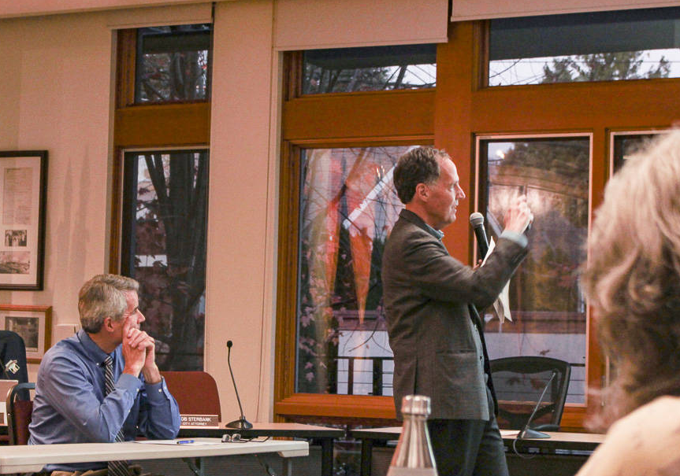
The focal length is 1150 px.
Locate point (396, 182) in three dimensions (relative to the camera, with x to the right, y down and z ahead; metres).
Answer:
(0.19, -0.19, 3.89)

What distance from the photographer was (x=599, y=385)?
5743 millimetres

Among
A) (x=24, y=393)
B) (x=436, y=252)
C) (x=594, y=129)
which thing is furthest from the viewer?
(x=594, y=129)

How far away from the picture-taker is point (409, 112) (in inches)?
258

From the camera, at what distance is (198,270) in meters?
7.10

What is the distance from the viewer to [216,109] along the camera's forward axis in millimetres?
6939

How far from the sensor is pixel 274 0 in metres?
6.86

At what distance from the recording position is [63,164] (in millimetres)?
7291

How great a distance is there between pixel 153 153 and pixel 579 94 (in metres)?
2.71

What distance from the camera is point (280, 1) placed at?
269 inches

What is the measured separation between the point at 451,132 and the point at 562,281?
103 centimetres

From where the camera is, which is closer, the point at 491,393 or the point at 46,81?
the point at 491,393

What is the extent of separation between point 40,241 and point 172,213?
2.83 feet

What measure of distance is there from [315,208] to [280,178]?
0.90 feet

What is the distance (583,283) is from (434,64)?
226 inches

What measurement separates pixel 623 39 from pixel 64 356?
3675 mm

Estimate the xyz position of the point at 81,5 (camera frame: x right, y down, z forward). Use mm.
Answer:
(-1552, -1400, 6906)

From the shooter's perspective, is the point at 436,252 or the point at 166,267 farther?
the point at 166,267

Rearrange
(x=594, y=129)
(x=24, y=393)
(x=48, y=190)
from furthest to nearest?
(x=48, y=190) → (x=594, y=129) → (x=24, y=393)

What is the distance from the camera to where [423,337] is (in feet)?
12.0

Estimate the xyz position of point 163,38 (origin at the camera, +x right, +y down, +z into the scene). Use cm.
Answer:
(-112, -127, 728)

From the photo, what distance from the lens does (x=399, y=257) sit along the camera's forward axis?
3.70m

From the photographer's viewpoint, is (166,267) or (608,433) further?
(166,267)
